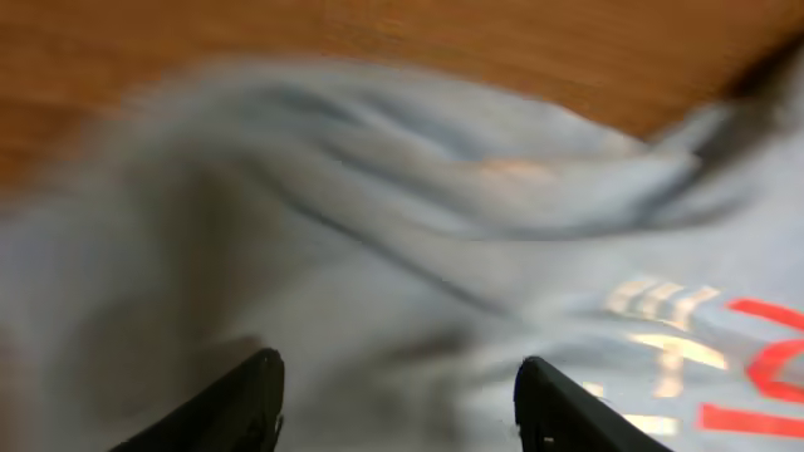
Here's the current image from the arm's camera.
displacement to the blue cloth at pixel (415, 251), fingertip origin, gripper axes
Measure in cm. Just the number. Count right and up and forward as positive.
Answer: (0, 1, 3)
